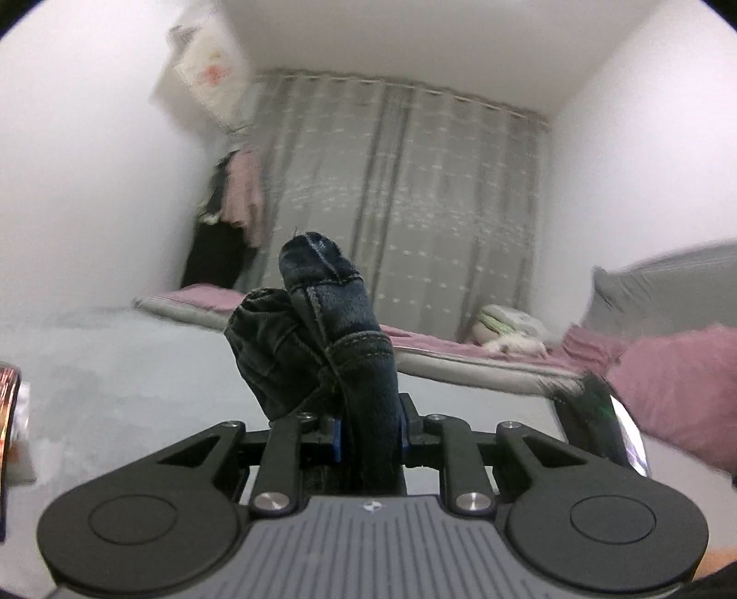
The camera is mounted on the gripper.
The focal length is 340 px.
distance from camera to the bed cover seen at <114, 368> (meters)?
Answer:
0.46
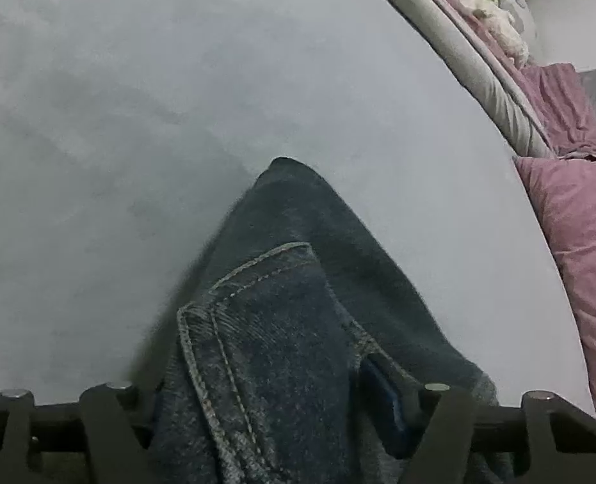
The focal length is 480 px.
distance from camera to the spot at <290, 145> (meters)?
Answer:
0.30
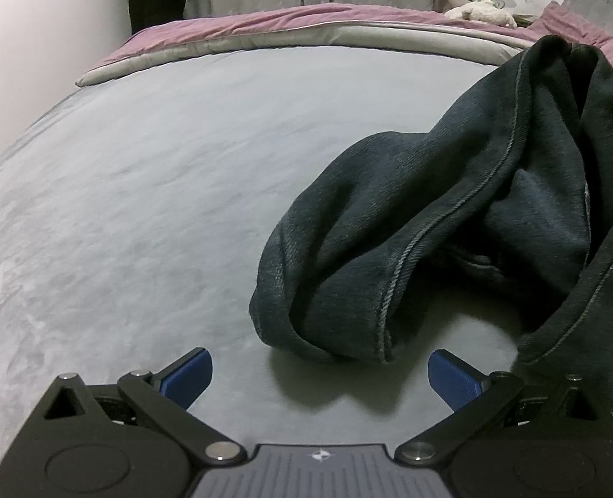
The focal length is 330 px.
distance from camera to the spot at <81, 313> (meters)?
Answer:
0.27
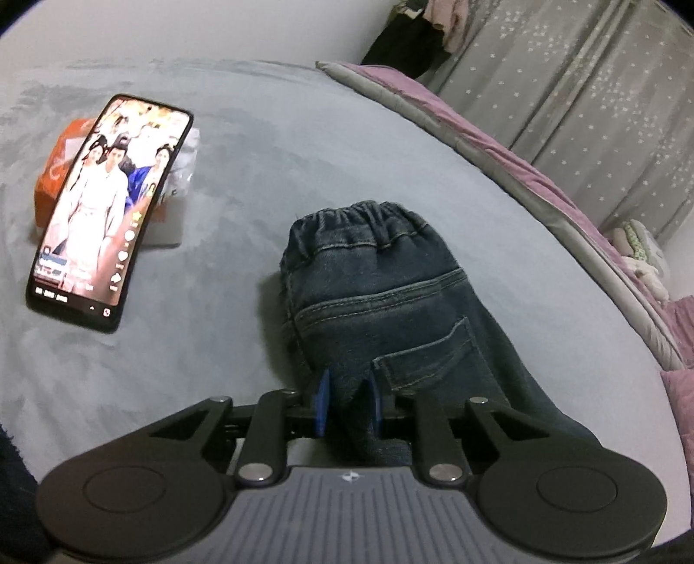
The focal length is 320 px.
distance from camera to the lit phone seen at <109, 208> (meters)?
Answer:
0.15
